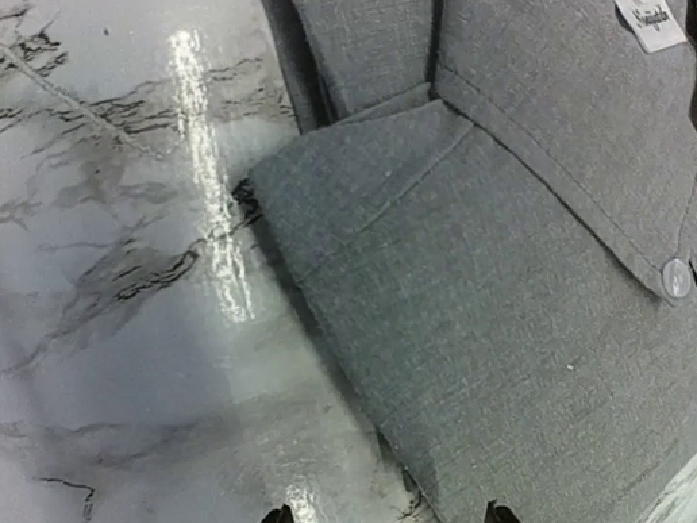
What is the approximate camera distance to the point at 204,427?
10.5 cm

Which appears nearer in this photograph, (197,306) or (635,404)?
(197,306)

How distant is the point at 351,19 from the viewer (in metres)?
0.098

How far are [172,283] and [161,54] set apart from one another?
0.053 metres

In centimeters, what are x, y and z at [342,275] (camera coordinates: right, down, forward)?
(-0.1, 0.3, 10.1)

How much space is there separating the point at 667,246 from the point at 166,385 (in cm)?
15.3

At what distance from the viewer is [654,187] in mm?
117

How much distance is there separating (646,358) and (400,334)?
9.2 cm

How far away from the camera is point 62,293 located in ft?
0.294

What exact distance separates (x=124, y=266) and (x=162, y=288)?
10 millimetres

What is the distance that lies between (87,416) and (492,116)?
12.0 centimetres

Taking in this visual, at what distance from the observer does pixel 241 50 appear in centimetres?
9.9

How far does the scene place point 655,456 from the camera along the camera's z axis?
13.4 centimetres

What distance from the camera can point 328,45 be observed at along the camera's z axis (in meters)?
0.097

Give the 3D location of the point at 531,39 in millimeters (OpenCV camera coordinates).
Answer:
(44, -56, 99)

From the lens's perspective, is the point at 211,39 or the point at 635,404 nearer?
the point at 211,39

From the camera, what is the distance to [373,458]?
124mm

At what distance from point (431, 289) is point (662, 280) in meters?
0.084

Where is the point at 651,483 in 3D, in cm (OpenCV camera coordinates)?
(11.7, 8.5, 13.5)

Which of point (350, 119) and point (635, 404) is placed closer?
point (350, 119)

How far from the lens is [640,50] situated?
4.30 inches
